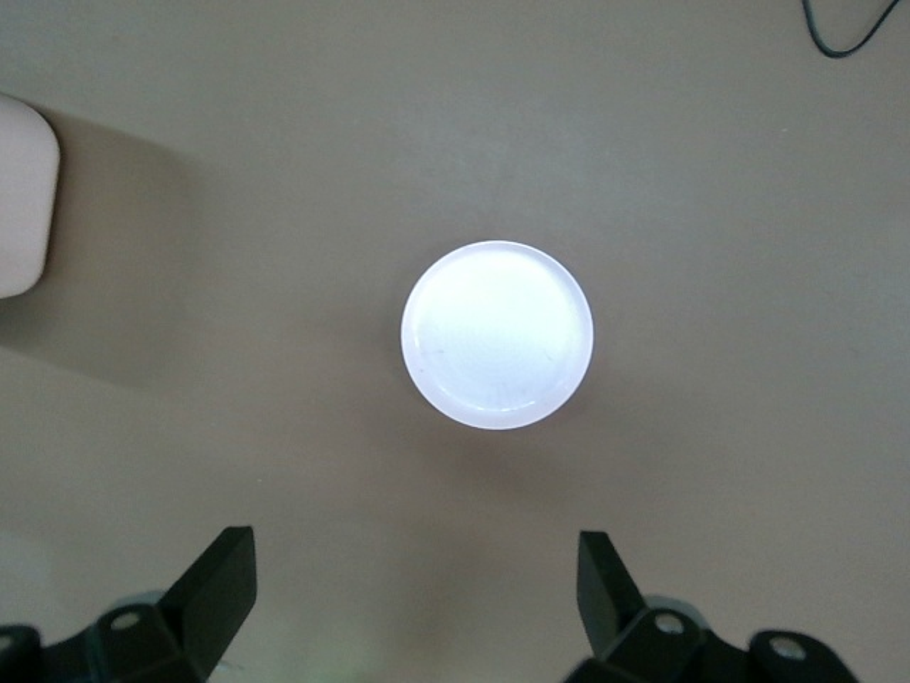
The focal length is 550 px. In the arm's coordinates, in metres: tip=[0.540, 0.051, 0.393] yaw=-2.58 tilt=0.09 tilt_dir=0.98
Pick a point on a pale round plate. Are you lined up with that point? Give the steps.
Pale round plate: pixel (498, 327)
Spot straight below the gripper: (475, 343)
Error right in the picture ≈ 0.023 m
Error up in the picture ≈ 0.016 m
Picture right, in the arm's axes = (cos(yaw), sin(yaw)) = (cos(-2.58), sin(-2.58)) = (-0.846, -0.533)
Picture up, in the arm's axes = (-sin(yaw), cos(yaw)) = (0.533, -0.846)
Move = error right × picture right + error up × picture up = 0.023 × (-0.846, -0.533) + 0.016 × (0.533, -0.846) = (-0.011, -0.026) m
New position = tip + move = (0.540, 0.051) + (-0.011, -0.026) = (0.529, 0.025) m
Length of the move = √((-0.011)² + (-0.026)²) = 0.028 m
Lined up (within 0.02 m)? 0.028 ≥ 0.02, so no
